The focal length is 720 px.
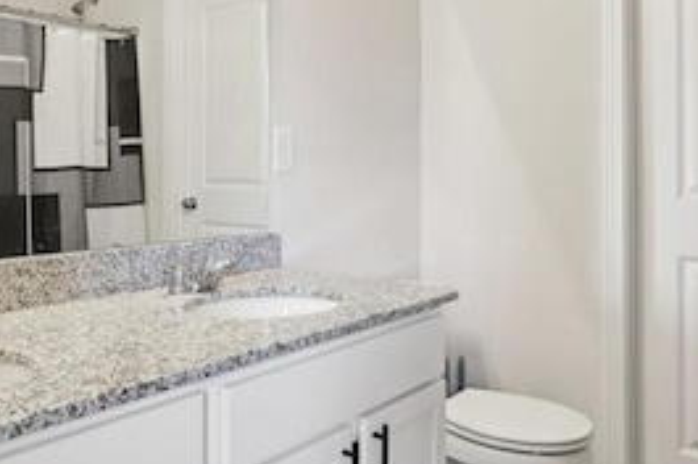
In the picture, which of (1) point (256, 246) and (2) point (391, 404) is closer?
(2) point (391, 404)

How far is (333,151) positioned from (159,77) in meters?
0.68

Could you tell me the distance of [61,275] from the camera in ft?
4.89

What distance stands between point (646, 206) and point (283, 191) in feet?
3.84

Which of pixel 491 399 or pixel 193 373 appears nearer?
pixel 193 373

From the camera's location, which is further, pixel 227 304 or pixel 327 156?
pixel 327 156

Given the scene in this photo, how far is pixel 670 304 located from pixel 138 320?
172cm

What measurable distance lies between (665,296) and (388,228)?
34.5 inches

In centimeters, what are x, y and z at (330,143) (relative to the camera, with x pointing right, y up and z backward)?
(-7, 28, -222)

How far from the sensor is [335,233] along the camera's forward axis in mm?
2277

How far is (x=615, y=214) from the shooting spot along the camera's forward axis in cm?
233

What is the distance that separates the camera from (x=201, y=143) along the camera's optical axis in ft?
6.00

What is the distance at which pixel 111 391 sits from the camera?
36.7 inches

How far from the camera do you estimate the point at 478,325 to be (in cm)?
262

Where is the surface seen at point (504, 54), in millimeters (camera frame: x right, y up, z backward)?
(515, 619, -2495)

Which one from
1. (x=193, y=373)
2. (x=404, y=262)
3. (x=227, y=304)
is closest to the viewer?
(x=193, y=373)

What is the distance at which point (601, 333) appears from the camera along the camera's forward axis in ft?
7.84

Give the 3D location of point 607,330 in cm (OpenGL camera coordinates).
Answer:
(78, -30, -237)

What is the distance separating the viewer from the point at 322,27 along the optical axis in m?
2.15

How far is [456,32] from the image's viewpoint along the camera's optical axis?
8.44 feet

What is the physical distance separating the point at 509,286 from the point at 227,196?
112 cm

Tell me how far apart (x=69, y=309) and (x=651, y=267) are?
5.87 feet

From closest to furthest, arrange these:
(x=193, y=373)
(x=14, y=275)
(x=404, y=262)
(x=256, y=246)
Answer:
(x=193, y=373) → (x=14, y=275) → (x=256, y=246) → (x=404, y=262)
